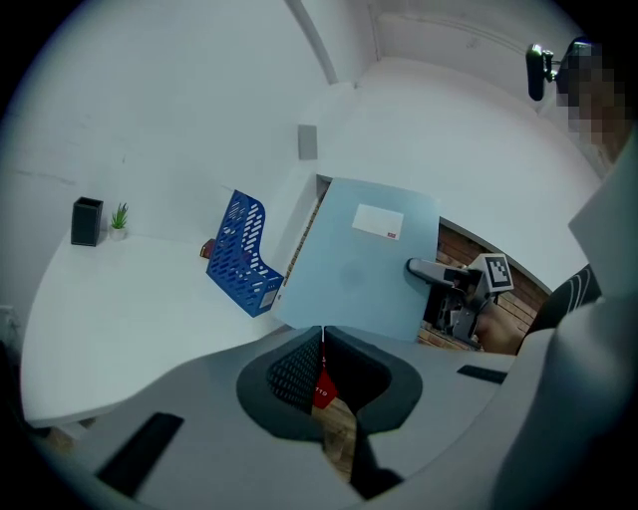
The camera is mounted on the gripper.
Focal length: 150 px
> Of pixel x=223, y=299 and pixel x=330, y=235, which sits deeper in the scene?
pixel x=223, y=299
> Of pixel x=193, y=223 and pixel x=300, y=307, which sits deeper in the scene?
pixel x=193, y=223
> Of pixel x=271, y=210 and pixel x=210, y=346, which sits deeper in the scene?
pixel x=271, y=210
